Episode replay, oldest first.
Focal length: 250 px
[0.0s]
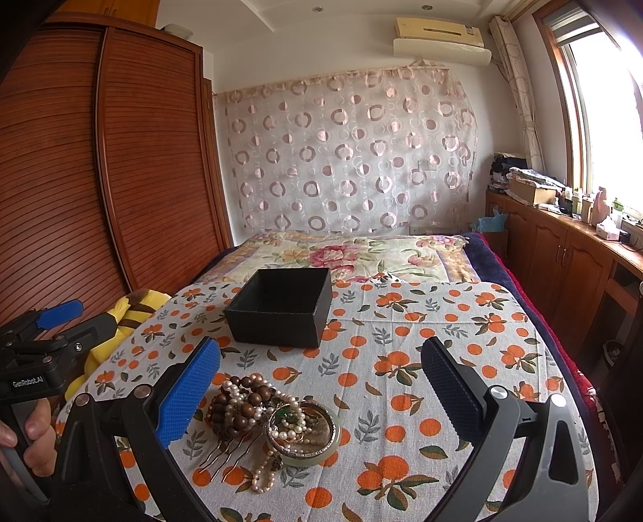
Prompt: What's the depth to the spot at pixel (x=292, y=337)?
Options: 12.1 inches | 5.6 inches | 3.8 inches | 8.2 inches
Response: 12.1 inches

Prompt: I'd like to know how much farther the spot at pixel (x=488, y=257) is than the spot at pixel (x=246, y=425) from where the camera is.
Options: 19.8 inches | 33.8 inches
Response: 33.8 inches

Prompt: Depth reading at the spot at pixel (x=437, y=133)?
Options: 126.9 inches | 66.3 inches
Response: 66.3 inches

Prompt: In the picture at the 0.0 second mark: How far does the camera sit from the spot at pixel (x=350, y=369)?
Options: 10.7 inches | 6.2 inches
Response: 10.7 inches

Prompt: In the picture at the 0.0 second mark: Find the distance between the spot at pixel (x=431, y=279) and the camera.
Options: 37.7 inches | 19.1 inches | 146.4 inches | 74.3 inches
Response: 37.7 inches

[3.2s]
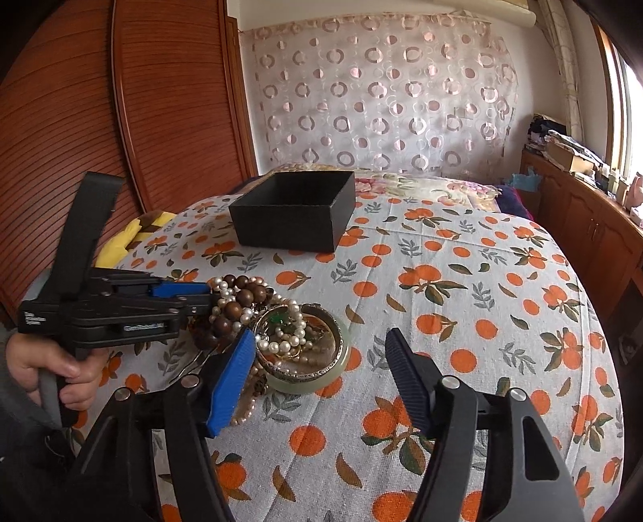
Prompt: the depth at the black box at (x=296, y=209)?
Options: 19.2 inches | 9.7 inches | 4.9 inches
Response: 9.7 inches

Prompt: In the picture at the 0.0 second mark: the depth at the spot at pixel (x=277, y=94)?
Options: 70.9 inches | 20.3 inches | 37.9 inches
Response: 70.9 inches

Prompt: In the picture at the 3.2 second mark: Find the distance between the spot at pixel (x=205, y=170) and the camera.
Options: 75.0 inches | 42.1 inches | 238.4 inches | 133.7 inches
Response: 42.1 inches

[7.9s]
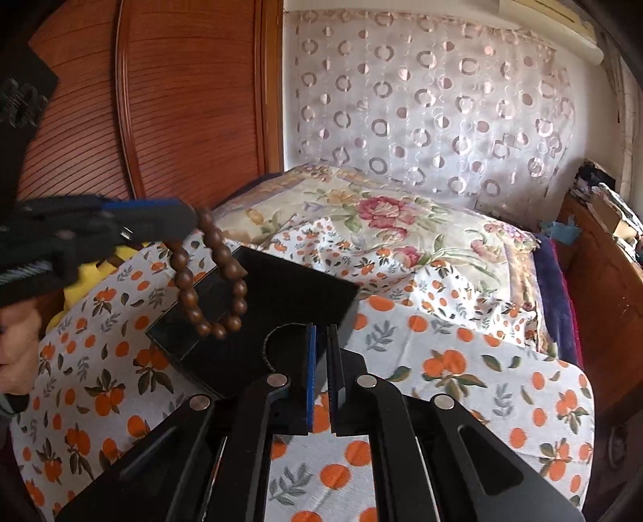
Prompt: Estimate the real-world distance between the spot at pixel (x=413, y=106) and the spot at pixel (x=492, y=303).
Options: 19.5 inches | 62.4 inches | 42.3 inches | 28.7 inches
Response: 62.4 inches

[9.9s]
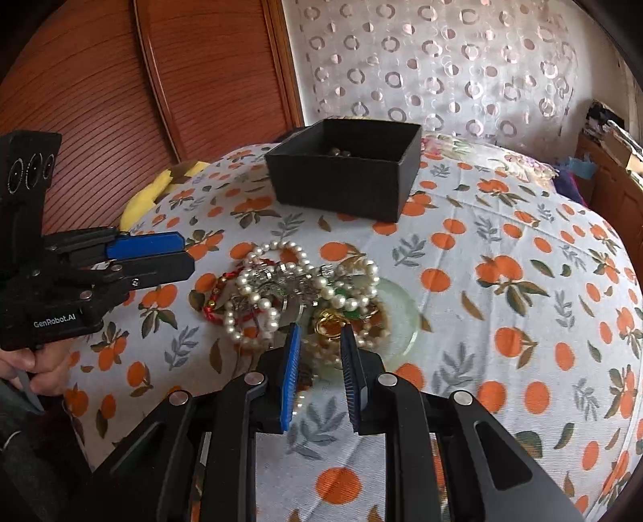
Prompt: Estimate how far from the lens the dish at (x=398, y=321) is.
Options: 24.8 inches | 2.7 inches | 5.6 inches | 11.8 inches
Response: 5.6 inches

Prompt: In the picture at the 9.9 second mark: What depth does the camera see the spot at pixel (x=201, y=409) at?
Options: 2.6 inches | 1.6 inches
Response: 2.6 inches

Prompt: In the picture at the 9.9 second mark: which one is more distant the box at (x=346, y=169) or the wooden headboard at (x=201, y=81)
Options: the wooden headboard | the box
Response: the wooden headboard

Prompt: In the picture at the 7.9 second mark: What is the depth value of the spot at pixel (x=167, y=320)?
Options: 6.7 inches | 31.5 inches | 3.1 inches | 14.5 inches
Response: 6.7 inches

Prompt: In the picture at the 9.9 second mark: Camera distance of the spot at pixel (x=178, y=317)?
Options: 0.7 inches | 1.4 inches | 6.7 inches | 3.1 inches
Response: 6.7 inches

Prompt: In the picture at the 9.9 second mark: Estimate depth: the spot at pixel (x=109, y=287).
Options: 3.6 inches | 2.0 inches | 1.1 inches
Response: 3.6 inches

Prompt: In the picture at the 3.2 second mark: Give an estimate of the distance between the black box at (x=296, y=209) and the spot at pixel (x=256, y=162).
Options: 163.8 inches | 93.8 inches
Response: 93.8 inches

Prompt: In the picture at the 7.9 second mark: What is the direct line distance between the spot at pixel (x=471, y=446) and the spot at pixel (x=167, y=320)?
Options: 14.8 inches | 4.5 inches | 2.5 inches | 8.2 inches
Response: 8.2 inches

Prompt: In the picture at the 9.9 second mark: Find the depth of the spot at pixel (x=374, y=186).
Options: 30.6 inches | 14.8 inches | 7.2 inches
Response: 7.2 inches

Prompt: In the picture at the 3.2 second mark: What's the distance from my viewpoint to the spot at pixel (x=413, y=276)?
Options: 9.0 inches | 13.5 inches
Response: 9.0 inches

